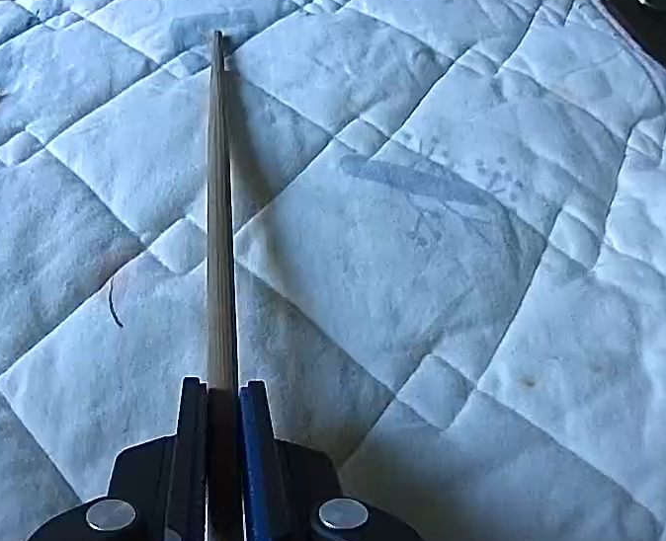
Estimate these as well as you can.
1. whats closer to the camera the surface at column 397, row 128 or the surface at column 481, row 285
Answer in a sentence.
Comparing how far the surface at column 397, row 128 and the surface at column 481, row 285 are from the camera, the nearer is the surface at column 481, row 285.
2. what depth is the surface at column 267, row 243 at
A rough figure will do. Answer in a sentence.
The surface at column 267, row 243 appears at a camera distance of 18 centimeters.
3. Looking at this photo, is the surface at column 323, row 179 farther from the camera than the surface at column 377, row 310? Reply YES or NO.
YES
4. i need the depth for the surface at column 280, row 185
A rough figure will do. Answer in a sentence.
The z-distance from the camera to the surface at column 280, row 185 is 19 centimeters.
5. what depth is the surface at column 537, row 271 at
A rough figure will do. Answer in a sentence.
Along the camera's viewing axis, the surface at column 537, row 271 is 18 centimeters out.
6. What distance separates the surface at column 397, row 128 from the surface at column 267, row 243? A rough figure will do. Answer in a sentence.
The surface at column 397, row 128 and the surface at column 267, row 243 sit about 7 centimeters from each other.
